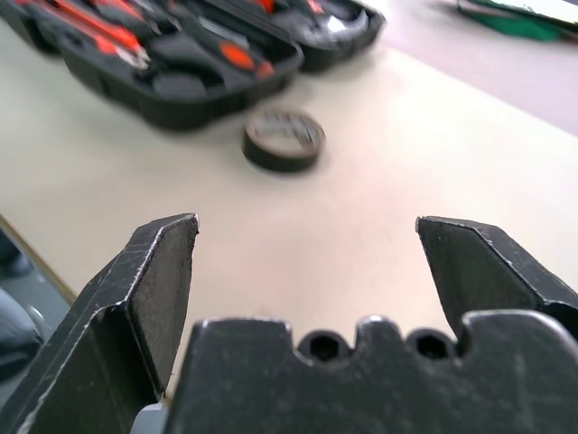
How much farther off is pixel 167,32 than pixel 469,391? Give it in millimetres. -> 251
How much farther off is pixel 184,81 than pixel 164,246? Give it in millimetres. -> 172
How much farther off is pixel 215,55 than pixel 153,106? Give it in millimetres. -> 48
Does the gap between the lens and pixel 367,73 exceed 500 millimeters? Reply YES or NO. -> NO
how far away is pixel 167,32 from pixel 469,391
Give it in millimetres. -> 327
